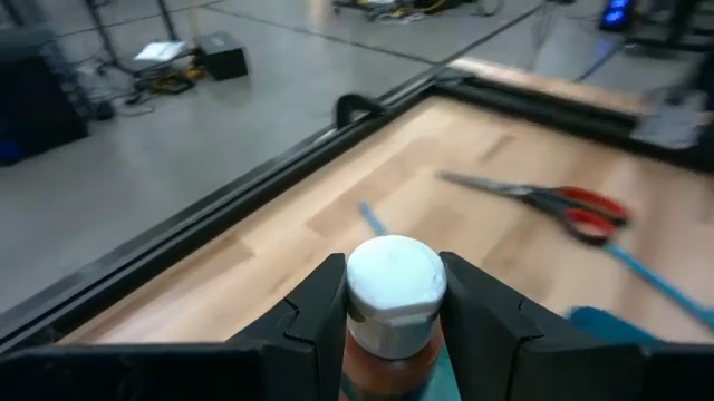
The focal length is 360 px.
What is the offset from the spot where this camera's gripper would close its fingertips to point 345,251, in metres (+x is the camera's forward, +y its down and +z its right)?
(0.223, 0.024, -0.024)

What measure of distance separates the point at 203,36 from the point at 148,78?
1.961ft

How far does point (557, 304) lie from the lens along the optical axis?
28.5 cm

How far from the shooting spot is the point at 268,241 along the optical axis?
344mm

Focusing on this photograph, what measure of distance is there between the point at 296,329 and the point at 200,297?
0.887ft

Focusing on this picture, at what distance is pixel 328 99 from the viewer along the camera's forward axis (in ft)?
8.361

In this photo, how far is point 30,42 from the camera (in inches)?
75.30

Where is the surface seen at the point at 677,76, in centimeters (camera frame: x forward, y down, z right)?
(268.7, -96.2, 239.0)

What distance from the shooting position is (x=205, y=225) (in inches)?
13.34

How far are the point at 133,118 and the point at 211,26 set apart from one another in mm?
2049

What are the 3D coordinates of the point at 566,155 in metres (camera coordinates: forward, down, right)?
(0.442, -0.060, 0.254)

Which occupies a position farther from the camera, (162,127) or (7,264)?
(162,127)

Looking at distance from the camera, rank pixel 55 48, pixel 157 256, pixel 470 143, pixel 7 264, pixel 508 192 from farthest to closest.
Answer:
pixel 55 48 > pixel 7 264 > pixel 470 143 > pixel 508 192 > pixel 157 256

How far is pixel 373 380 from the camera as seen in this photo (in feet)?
0.360

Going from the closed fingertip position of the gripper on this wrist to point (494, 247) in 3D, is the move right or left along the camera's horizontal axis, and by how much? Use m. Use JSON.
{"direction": "right", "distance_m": 0.114}

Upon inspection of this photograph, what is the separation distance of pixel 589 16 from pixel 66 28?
5.284m

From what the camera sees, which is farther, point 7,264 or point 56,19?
point 56,19

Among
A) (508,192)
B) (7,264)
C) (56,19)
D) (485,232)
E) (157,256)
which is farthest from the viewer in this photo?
(56,19)

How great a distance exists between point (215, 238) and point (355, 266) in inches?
11.28

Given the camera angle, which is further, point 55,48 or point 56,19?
point 56,19

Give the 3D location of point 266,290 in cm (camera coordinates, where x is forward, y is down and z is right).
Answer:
(30.2, 7.2, -7.9)

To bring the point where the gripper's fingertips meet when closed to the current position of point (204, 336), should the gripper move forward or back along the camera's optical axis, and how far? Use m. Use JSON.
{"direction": "forward", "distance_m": 0.161}

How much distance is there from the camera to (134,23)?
3.675m

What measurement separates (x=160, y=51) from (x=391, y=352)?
343.8 centimetres

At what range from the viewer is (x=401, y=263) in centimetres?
9.7

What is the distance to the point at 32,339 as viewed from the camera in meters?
0.260

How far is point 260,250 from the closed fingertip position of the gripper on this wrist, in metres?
0.250
